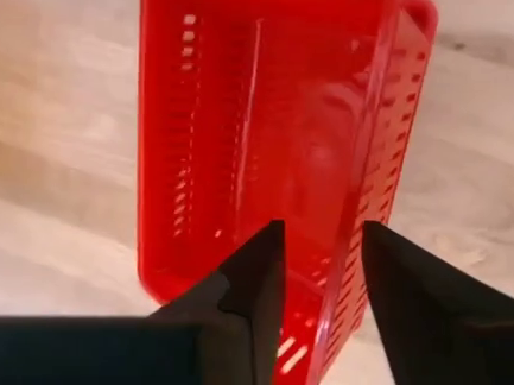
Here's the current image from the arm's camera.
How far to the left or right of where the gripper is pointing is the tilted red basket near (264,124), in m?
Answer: 0.026 m left
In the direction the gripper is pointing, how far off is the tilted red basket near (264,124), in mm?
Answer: 119 mm
